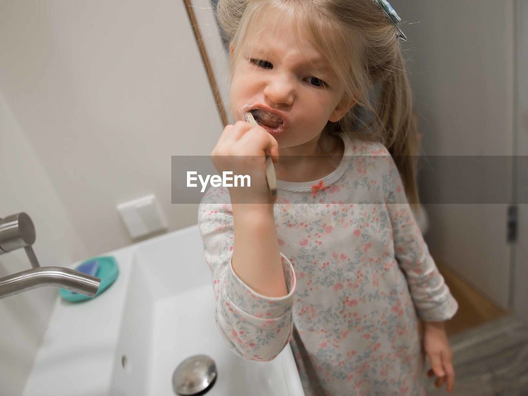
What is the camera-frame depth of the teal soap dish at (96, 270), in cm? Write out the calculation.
Opposite edges: (59, 293), (118, 266)
Actual size across the view ≈ 12.1 cm
Apparent size = √((118 - 59)² + (293 - 266)²) = 65 px
Focal length ≈ 360 px
Depth = focal length · actual size / apparent size = 360 · 12.1 / 65 = 67.0 cm
